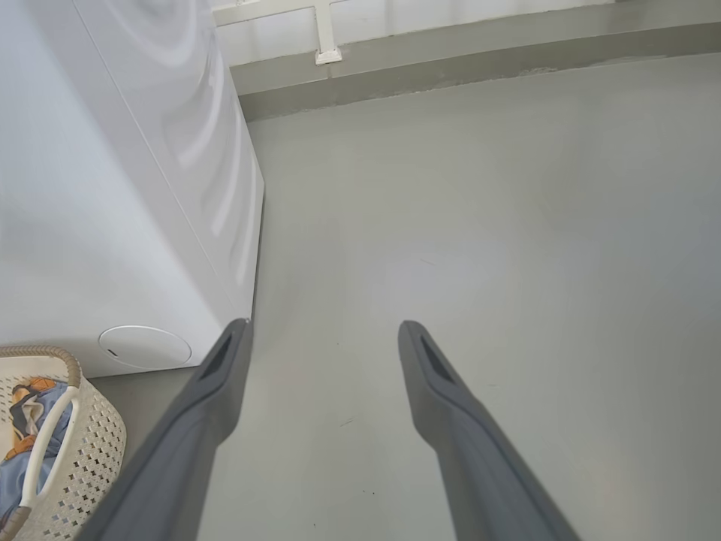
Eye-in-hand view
Question: How far does the camera sit from the surface at (209,126)? [metres] A rough figure will do. Digits only.
Answer: 0.44

Question: Identify the one closer to the camera: the surface at (100,232) or the surface at (369,46).
Answer: surface at (100,232)

Question: So which is further, the surface at (169,149) or the surface at (548,382)?
Answer: surface at (548,382)

Question: Along the viewing direction, how far away is the surface at (260,477)? [metres] A rough figure will do. Digits only.
Answer: 0.39

Question: Where along the depth axis is the surface at (596,406), counting from the camera? [metres] A rough figure will do. Digits only.
Answer: 0.42

